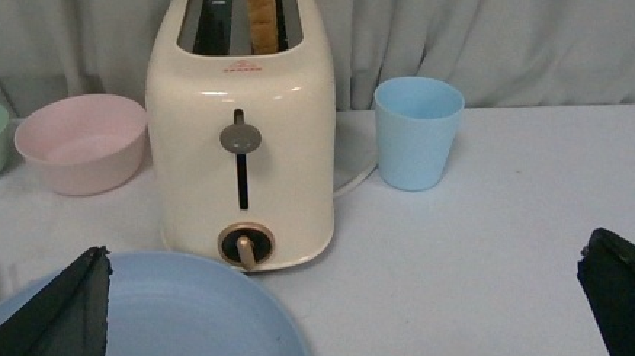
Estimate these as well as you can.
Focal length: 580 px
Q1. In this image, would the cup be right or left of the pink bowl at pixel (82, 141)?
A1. right

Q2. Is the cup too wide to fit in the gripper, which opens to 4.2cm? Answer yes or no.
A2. yes

